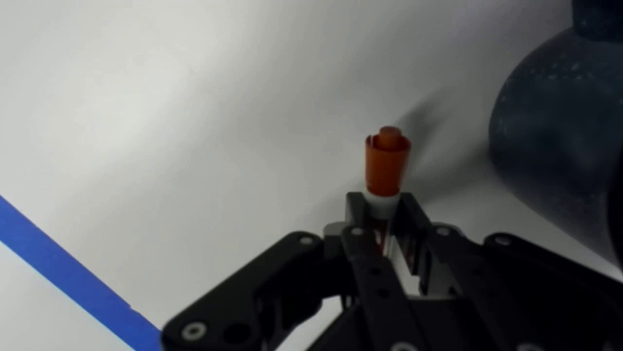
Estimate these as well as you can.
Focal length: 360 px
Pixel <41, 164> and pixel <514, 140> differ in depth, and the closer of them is pixel <514, 140>.
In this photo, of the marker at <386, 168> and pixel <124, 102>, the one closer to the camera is the marker at <386, 168>.
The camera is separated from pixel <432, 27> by 17.0 centimetres.
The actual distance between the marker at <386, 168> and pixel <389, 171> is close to 0.2 centimetres.
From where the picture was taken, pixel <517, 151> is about 14.9 centimetres away.
